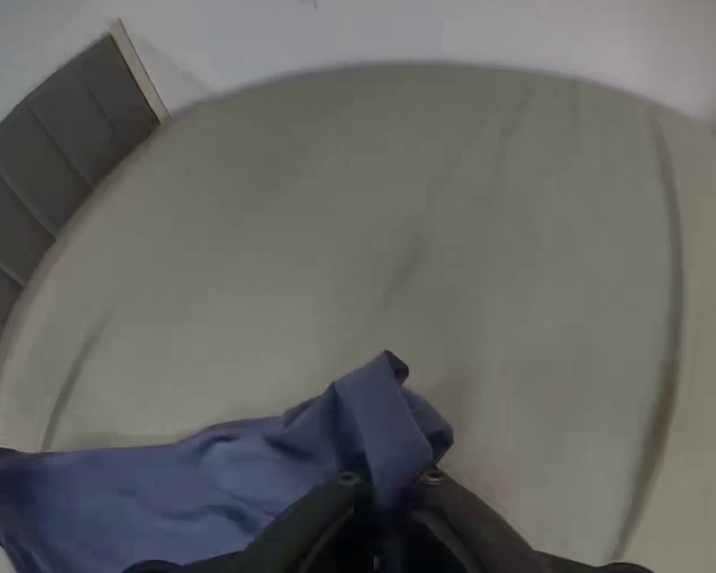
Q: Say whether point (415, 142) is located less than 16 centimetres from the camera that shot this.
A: Nope.
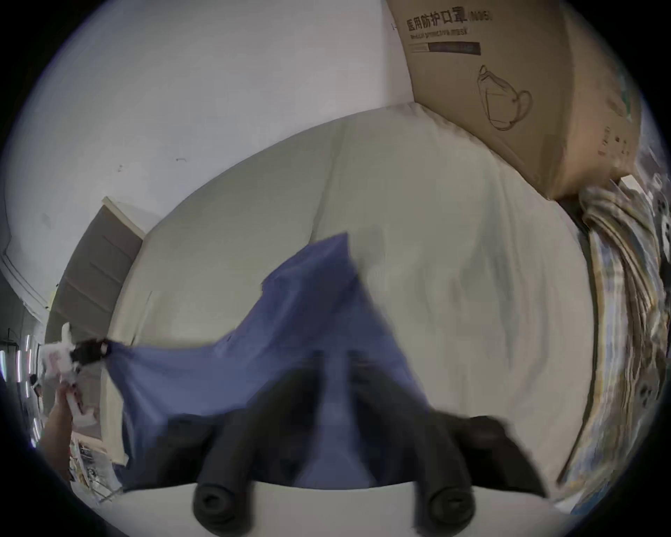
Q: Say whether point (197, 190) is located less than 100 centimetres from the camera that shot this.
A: Yep.
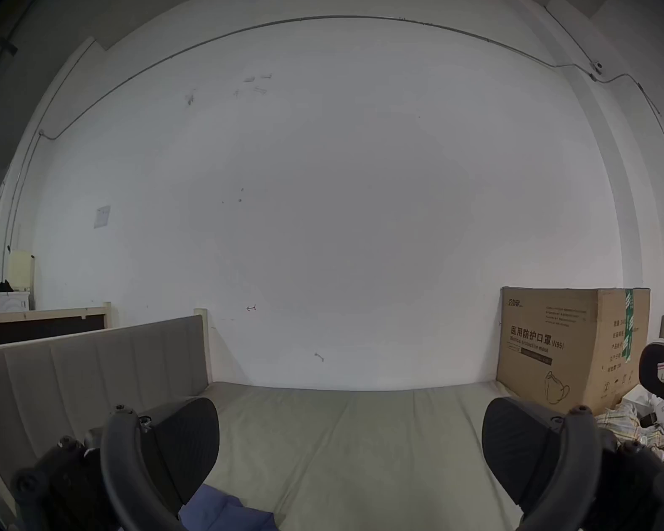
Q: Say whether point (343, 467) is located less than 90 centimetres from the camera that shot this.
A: Yep.
